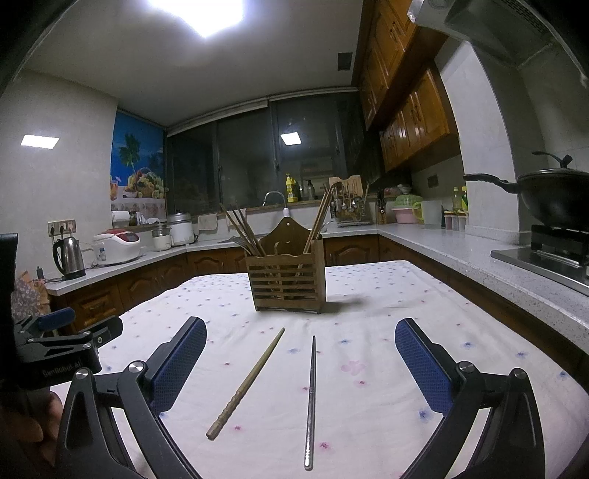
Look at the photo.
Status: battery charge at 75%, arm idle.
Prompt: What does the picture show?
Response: A kitchen with a gripper over a cloth-covered table holding two thin sticks and a slatted brown holder full of utensils.

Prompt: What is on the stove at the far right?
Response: A black wok with a lid

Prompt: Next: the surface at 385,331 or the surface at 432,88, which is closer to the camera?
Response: the surface at 385,331

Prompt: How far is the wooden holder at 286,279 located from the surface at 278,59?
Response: 192.2 cm

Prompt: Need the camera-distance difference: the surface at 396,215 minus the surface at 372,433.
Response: 157.7 cm

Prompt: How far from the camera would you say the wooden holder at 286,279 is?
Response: 42.5 cm

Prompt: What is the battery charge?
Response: The battery charge is 75%.

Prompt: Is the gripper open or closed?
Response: Wide open

